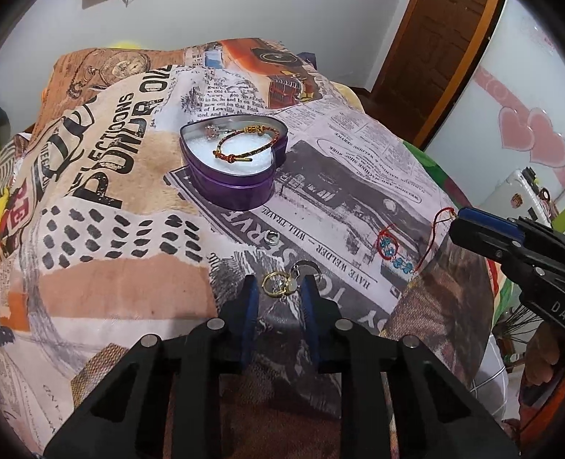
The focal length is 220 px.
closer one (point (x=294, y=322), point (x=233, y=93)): Point (x=294, y=322)
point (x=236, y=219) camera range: 6.6 in
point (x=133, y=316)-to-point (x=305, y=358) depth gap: 0.8 in
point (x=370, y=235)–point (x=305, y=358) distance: 4.2 in
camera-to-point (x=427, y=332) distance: 4.6 in
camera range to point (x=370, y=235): 6.6 in
